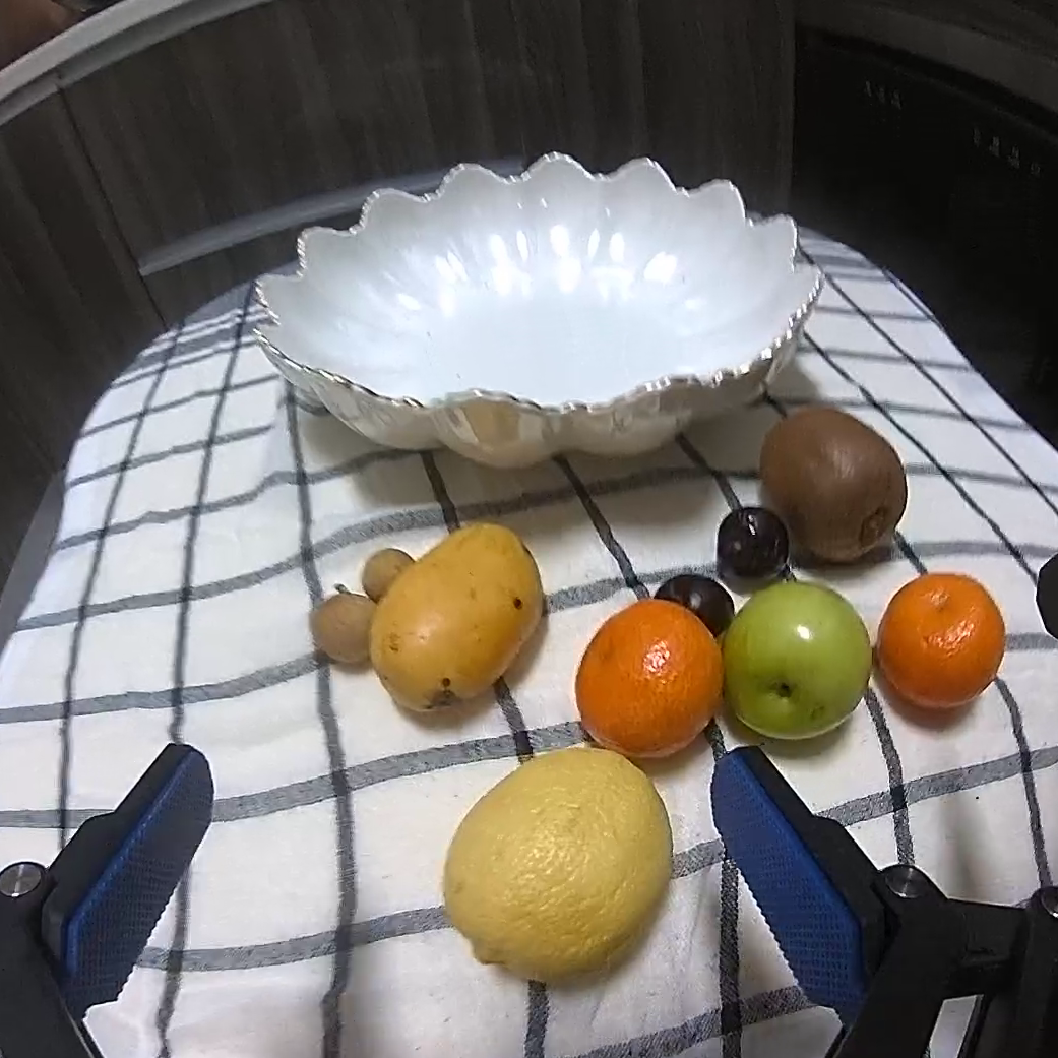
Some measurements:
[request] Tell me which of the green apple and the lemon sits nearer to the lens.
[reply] The lemon
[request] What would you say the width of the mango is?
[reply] Approx. 2.5 inches
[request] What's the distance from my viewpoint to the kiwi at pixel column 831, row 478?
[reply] Approx. 7.5 inches
